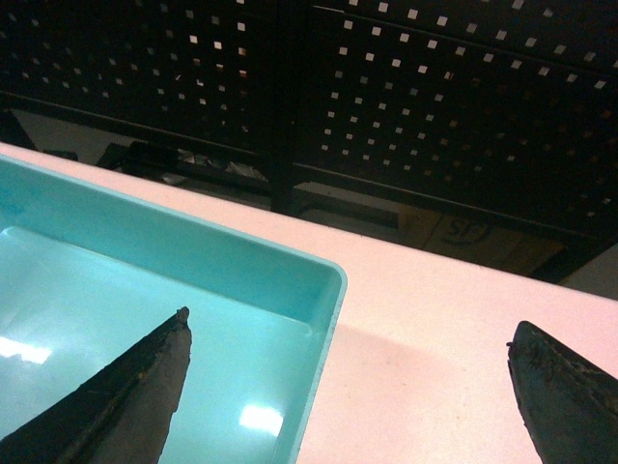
point (x=253, y=444) depth: 11.1 inches
farther from lens, point (x=271, y=159) or point (x=435, y=114): point (x=271, y=159)
distance from camera to point (x=342, y=184): 28.7 inches
point (x=537, y=305) camera range: 14.5 inches
